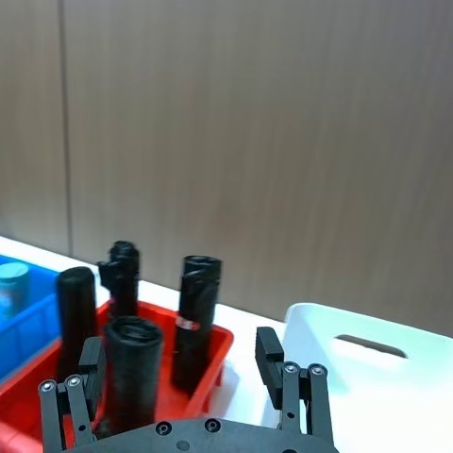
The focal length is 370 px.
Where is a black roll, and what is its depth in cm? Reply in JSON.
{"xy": [75, 290], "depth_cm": 36.3}
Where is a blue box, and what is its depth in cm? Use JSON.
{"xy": [21, 334], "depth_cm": 46.7}
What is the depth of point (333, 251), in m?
0.541
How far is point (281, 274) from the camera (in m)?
0.587
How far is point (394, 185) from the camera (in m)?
0.481
